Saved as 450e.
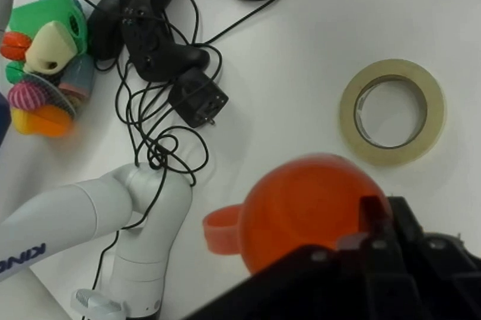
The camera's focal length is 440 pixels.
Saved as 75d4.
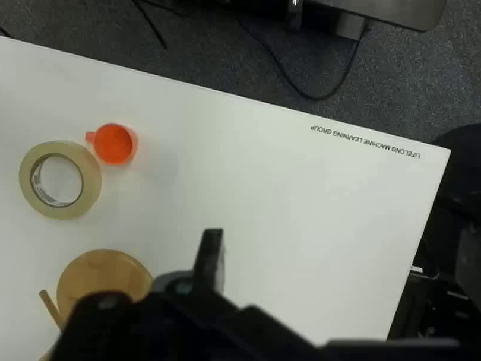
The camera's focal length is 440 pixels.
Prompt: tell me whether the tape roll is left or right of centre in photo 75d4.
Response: Left.

